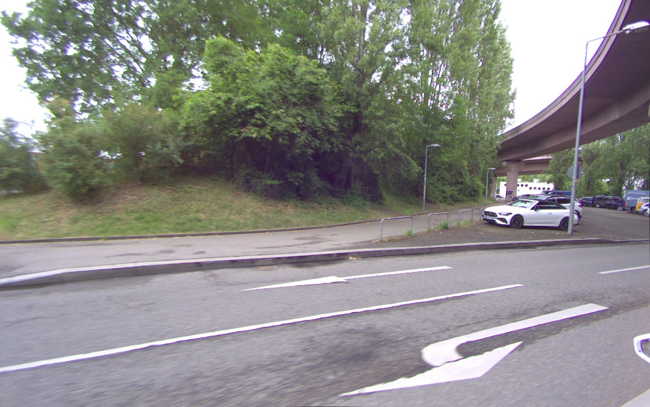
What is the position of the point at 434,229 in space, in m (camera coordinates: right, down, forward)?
(4.13, 0.86, 12.81)

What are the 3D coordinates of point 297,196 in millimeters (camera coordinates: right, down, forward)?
(-1338, -389, 14891)

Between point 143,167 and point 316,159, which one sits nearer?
point 143,167

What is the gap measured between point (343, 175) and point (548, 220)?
34.5ft

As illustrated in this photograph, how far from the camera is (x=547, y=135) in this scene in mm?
52101

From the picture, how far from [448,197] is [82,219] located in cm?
2768

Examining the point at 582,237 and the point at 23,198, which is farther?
the point at 582,237

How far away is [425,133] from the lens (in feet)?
75.2

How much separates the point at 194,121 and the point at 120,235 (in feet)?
15.8

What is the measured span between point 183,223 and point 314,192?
6.85 meters

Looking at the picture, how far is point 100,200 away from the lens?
982cm

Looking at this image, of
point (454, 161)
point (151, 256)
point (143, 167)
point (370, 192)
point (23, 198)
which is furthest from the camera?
point (454, 161)

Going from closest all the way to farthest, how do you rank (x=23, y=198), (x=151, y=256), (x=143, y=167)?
1. (x=151, y=256)
2. (x=23, y=198)
3. (x=143, y=167)

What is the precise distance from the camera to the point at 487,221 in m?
17.0

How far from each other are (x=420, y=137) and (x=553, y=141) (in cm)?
3448

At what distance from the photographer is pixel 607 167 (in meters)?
61.6

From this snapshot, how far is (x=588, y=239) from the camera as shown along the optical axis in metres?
14.0

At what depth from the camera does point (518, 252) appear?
9.81 m

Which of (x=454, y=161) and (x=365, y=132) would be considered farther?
(x=454, y=161)

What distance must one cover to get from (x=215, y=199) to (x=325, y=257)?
17.0 ft

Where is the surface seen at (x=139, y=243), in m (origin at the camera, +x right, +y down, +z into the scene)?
(-4.27, 0.82, 7.58)

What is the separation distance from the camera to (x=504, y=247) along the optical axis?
10.8 m

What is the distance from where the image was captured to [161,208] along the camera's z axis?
33.3 feet
